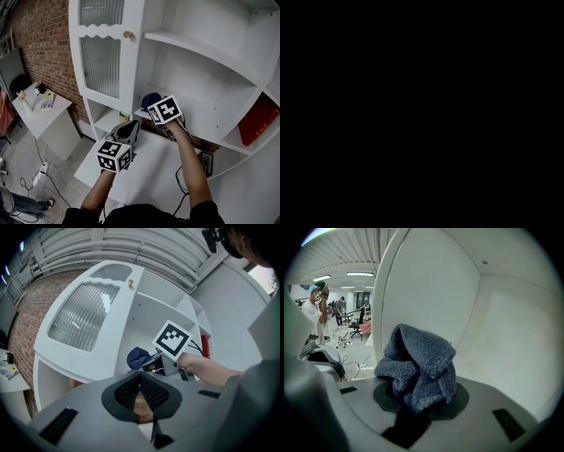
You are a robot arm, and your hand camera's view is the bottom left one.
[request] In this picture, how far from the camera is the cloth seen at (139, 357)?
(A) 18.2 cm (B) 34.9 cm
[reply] A
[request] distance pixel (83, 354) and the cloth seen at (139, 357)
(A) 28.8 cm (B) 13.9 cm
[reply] B
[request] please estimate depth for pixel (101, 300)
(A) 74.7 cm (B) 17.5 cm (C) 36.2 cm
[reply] B
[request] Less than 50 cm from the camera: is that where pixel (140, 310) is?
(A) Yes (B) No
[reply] A
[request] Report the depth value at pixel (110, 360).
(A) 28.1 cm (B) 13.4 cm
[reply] B
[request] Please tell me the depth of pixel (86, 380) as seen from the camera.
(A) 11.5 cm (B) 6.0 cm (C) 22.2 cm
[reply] A
